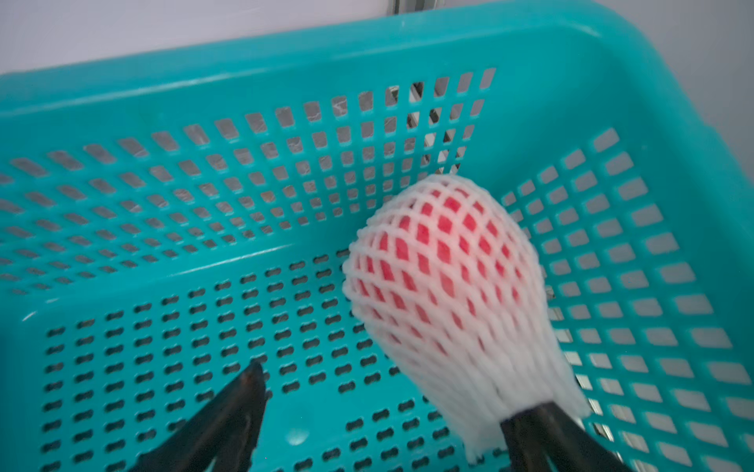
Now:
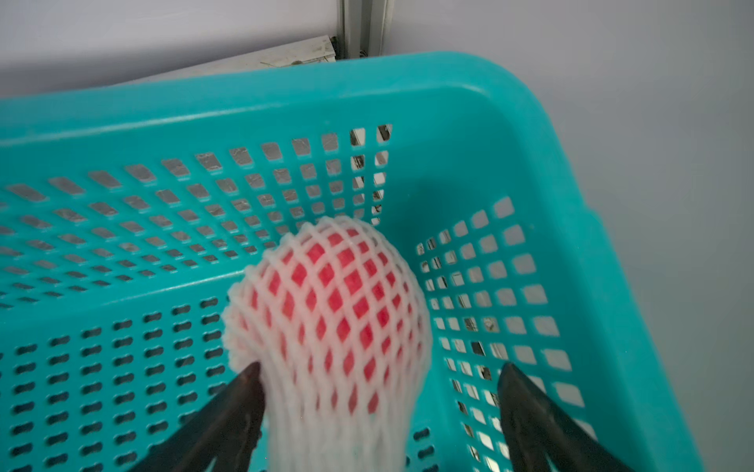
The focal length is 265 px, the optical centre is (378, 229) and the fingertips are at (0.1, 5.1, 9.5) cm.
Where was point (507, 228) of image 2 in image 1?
[610, 159]
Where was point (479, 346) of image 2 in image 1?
[573, 286]
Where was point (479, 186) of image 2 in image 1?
[577, 125]
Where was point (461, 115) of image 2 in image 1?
[563, 56]
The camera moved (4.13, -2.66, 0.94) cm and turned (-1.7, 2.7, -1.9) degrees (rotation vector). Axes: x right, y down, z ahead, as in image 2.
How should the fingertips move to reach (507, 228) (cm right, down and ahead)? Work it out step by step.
In image 1: (610, 159)
Lens distortion: small
With the camera's turn undone = (610, 159) rotated by (1.7, -2.7, 1.9) degrees = (593, 161)
Parallax in x = 593 - 507 = 86 px
Pixels from centre = 593 - 378 = 215 px
Depth = (focal length × move right - pixels from centre × move ahead) / parallax = (265 × 4.13 - 215 × 0.94) / 86 = (1094.45 - 202.1) / 86 = 892.35 / 86 = 10.4 cm
Right of the camera = (x - centre x) × depth / focal length = (507 - 378) × 10.4 / 265 = 5.1 cm
Down from the camera = (y - centre y) × depth / focal length = (228 - 229) × 10.4 / 265 = 0.0 cm
From the fingertips = (right, down, depth) - fingertips = (5.1, 0.0, 10.4) - (0.1, 5.1, 9.5) = (5.0, -5.1, 0.9) cm
Would closing now pinch that exact spot? no
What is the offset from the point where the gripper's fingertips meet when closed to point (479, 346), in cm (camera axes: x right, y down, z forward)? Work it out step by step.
In image 1: (573, 286)
Lens distortion: small
With the camera's turn undone = (573, 286) rotated by (1.7, -2.7, 1.9) degrees = (552, 282)
Parallax in x = 552 - 479 = 73 px
Pixels from centre = 552 - 378 = 174 px
Depth = (focal length × move right - pixels from centre × move ahead) / parallax = (265 × 4.13 - 174 × 0.94) / 73 = (1094.45 - 163.56) / 73 = 930.89 / 73 = 12.8 cm
Right of the camera ≈ 4.8 cm
Down from the camera ≈ 5.2 cm
From the fingertips = (right, down, depth) - fingertips = (4.8, 5.2, 12.8) - (0.1, 5.1, 9.5) = (4.7, 0.1, 3.3) cm
Would closing now pinch that exact spot? no
